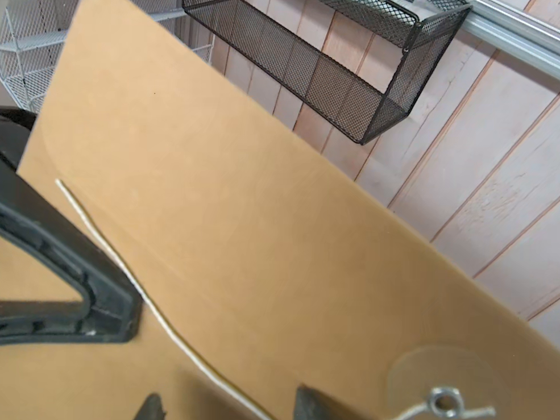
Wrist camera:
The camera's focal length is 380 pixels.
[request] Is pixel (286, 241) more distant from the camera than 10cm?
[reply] no
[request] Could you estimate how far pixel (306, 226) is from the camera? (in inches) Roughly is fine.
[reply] 3in, roughly.
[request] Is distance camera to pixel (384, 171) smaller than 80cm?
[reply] yes
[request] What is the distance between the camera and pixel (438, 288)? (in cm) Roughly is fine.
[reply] The depth is 8cm.
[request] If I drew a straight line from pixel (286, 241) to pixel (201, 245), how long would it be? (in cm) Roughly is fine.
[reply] It comes to 2cm.
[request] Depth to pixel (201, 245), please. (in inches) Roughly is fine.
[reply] 4in.
